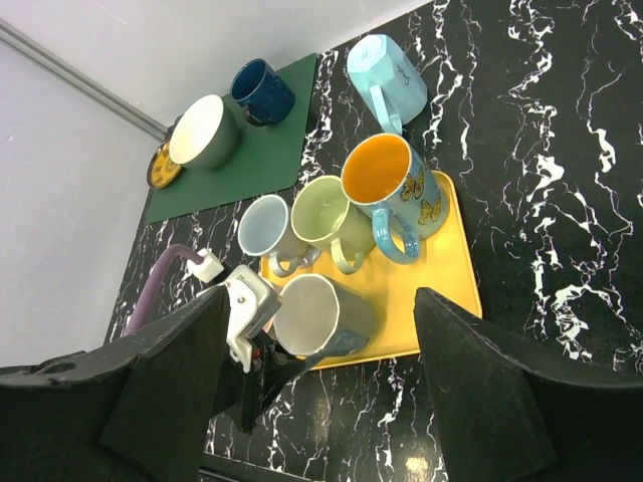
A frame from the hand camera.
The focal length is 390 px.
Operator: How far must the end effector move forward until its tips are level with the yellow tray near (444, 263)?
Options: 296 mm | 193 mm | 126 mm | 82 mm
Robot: 193 mm
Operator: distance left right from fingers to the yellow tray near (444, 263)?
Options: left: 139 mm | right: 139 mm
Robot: right: 139 mm
